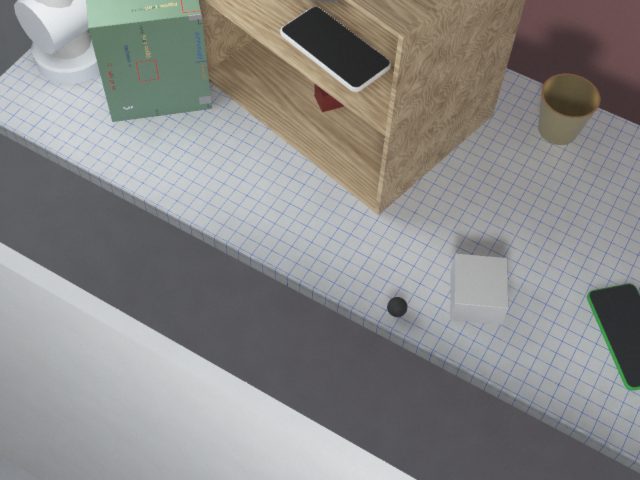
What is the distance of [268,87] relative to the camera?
4.920ft

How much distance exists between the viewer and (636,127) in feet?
4.868

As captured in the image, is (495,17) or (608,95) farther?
(608,95)

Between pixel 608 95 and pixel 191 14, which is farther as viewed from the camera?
pixel 608 95

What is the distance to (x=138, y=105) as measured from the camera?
4.724 feet

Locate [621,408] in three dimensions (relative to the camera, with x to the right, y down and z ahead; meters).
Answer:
(0.400, 0.223, 1.222)

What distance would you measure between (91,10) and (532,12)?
831mm

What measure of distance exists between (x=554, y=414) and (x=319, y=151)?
1.729 ft

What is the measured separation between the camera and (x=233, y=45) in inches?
60.02

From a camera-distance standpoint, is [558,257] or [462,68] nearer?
[462,68]

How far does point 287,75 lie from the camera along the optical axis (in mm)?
1515

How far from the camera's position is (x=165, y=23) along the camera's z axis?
1.309 m

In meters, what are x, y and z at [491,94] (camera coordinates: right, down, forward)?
(0.264, -0.224, 1.420)

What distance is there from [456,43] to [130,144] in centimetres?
54.2

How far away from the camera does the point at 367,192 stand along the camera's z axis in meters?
1.392

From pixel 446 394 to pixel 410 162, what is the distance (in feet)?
3.308

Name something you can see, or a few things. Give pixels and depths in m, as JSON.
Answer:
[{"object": "ball", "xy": [397, 307], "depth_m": 1.265}, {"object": "box", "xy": [479, 289], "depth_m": 1.258}]

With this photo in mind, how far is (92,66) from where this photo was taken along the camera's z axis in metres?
1.487
